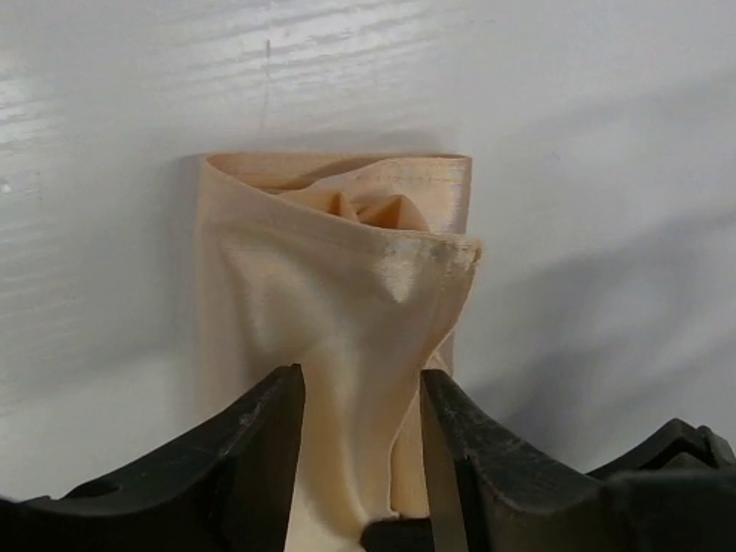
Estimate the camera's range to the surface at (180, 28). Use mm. roughly 153 millimeters
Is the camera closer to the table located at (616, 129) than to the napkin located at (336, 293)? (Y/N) N
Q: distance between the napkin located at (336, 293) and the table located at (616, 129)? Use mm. roughly 128 millimeters
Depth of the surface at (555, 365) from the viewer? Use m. roughly 0.241 meters
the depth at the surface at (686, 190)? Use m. roughly 0.242 meters
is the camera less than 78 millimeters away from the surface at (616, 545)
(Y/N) Y
